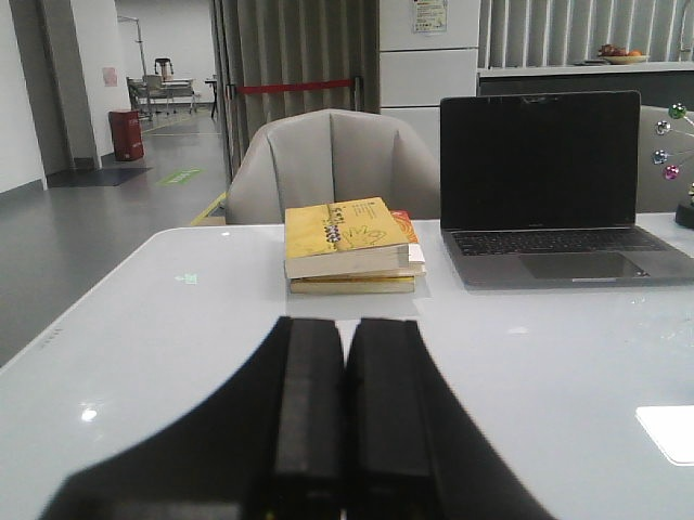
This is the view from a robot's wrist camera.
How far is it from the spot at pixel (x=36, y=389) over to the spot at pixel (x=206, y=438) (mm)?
498mm
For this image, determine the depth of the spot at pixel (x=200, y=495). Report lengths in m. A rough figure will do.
0.06m
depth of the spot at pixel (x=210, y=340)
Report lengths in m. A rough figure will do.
0.56m
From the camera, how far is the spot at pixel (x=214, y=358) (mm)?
523mm
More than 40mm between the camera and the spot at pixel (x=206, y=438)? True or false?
true
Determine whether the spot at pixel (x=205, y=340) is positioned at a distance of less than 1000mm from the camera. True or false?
true
